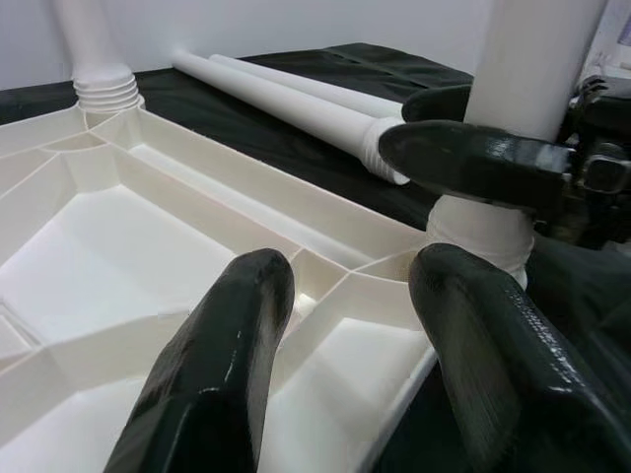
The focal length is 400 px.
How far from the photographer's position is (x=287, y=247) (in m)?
0.211

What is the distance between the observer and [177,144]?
1.052ft

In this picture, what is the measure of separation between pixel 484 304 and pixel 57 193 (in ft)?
0.904

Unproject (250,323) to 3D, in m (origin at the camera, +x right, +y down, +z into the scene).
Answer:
(-0.011, 0.014, 0.066)

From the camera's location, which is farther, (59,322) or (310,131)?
(310,131)

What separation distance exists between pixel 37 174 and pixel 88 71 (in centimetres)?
13.0

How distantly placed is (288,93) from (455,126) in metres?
0.283

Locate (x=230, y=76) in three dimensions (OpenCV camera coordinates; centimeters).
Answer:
(-10.2, -18.2, 45.7)

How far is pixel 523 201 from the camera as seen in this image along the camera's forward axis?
13.3 centimetres

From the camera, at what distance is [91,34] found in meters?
0.317

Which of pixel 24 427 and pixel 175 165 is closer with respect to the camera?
pixel 24 427

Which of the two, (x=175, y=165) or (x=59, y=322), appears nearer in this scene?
(x=59, y=322)

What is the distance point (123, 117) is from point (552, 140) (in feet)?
1.035

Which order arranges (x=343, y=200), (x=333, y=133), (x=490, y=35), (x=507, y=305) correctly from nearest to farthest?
(x=507, y=305) < (x=490, y=35) < (x=343, y=200) < (x=333, y=133)

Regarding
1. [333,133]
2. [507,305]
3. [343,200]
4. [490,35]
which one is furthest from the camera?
[333,133]

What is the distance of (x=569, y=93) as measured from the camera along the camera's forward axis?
0.136 metres

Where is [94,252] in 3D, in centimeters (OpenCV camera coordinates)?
(-13.1, 1.0, 23.1)

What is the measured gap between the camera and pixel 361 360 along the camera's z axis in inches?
6.82

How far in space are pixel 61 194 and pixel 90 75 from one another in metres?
0.128

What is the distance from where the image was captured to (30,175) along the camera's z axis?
239 mm

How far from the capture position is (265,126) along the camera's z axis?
409 millimetres

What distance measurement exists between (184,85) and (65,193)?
0.902 feet

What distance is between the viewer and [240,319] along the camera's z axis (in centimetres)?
6.5
